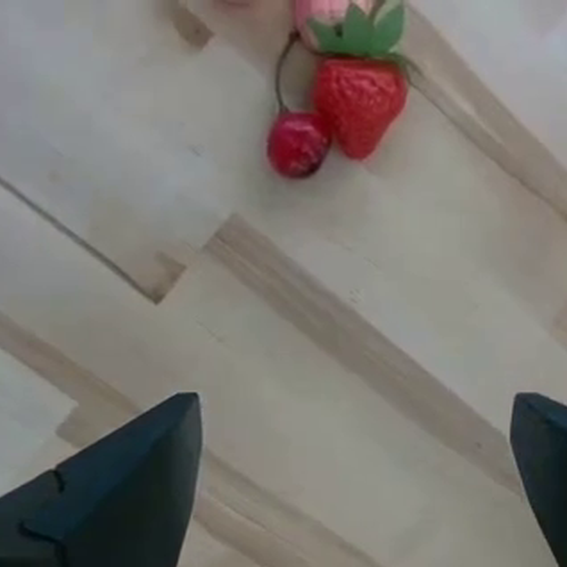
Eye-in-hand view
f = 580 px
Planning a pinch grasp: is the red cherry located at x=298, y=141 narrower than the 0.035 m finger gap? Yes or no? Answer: Yes.
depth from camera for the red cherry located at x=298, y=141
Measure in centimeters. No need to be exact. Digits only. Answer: 19
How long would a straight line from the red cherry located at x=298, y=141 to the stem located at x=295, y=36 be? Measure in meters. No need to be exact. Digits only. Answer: 0.04
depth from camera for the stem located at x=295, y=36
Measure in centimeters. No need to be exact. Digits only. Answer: 21
